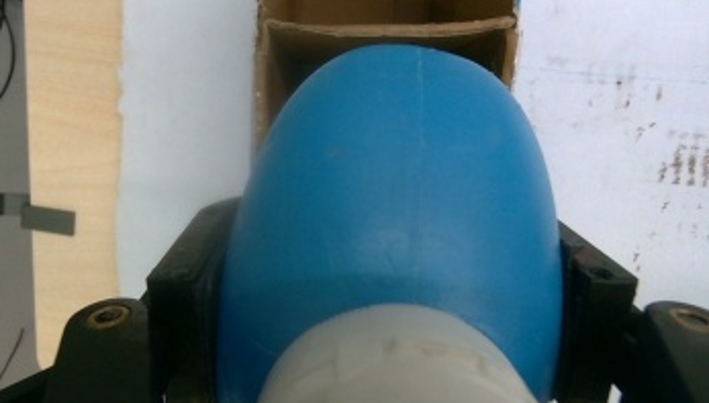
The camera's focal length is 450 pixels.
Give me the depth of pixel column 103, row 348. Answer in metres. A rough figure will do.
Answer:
Around 0.06 metres.
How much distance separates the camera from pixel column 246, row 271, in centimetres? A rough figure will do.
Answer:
About 7 centimetres from the camera.
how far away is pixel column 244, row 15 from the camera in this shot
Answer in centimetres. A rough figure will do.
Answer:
It's about 32 centimetres away.
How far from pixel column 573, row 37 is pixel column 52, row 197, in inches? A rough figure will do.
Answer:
Somewhere around 17 inches.
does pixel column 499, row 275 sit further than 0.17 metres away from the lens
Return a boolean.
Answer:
False
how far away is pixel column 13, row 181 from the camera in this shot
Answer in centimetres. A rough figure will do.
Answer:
Somewhere near 99 centimetres.
